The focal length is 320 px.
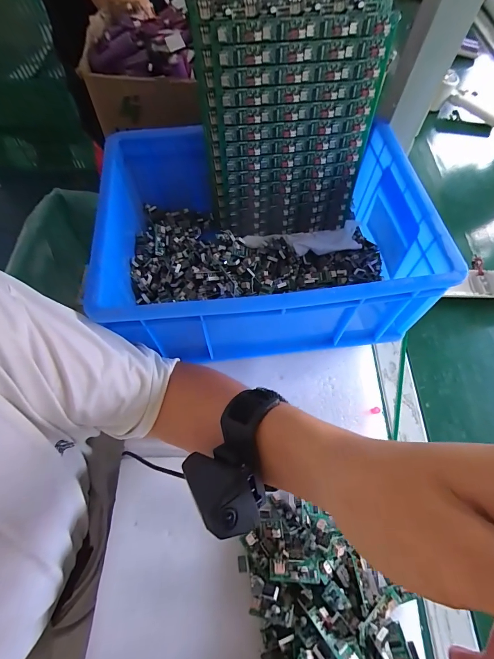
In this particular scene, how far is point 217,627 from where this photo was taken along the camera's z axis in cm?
26.8

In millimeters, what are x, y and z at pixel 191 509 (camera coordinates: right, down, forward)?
(-53, 172, 308)

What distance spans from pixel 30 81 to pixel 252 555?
6.141 ft

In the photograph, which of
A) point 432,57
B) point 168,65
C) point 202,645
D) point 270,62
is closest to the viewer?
point 202,645

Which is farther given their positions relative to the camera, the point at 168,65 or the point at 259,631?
the point at 168,65

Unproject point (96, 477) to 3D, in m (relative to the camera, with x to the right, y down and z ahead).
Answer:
(-0.188, 0.185, 0.401)

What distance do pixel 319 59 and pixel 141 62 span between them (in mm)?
278

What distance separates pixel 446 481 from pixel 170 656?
292 millimetres

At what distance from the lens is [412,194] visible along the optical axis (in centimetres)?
34.0

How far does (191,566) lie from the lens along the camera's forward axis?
0.946ft

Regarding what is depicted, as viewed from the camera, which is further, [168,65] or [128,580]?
[168,65]

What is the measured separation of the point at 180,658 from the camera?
10.24 inches

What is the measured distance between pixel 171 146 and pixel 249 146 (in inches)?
4.18

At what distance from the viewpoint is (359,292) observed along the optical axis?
27.5 cm

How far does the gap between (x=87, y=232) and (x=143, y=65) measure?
793 millimetres

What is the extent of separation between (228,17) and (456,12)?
0.698ft

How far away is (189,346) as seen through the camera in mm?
338

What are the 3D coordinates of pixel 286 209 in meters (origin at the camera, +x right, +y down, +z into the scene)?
(0.051, -0.156, 0.419)

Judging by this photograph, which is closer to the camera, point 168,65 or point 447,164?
point 168,65

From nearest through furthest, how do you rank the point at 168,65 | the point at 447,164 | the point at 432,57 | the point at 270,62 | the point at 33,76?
1. the point at 270,62
2. the point at 432,57
3. the point at 168,65
4. the point at 447,164
5. the point at 33,76

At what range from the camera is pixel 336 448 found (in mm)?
152

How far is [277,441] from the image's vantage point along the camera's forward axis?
18.5 centimetres

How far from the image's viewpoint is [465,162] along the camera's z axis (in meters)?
1.181
